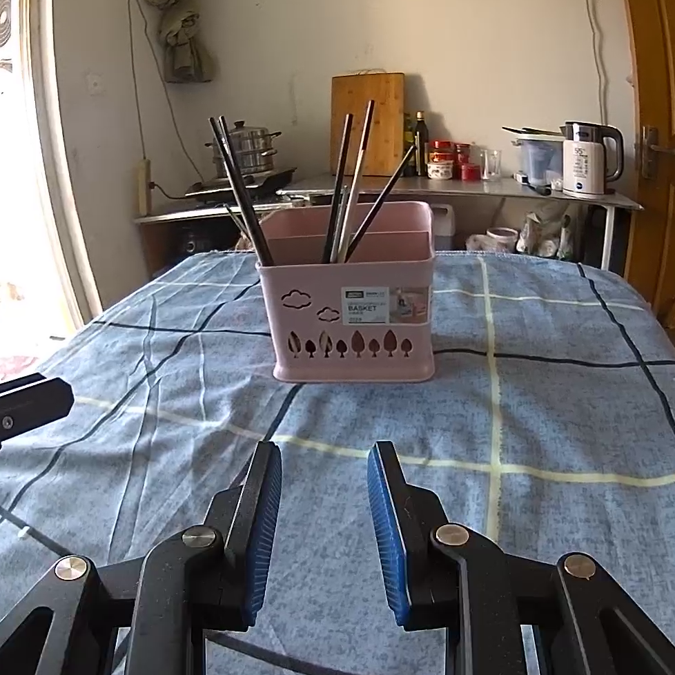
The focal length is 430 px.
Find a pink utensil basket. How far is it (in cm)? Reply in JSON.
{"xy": [356, 319], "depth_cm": 35.3}
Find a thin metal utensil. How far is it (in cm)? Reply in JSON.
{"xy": [337, 195], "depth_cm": 30.6}
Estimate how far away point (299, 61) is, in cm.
152.5
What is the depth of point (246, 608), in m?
0.07
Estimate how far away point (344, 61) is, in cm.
147.5
